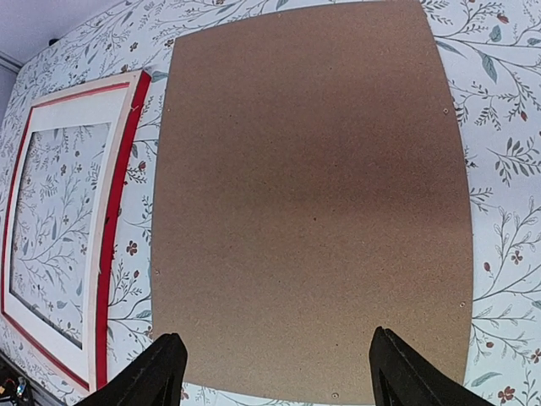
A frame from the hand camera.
In this image, is the brown backing board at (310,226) less than 400 mm from the tips of the fingers? Answer yes or no. Answer: Yes
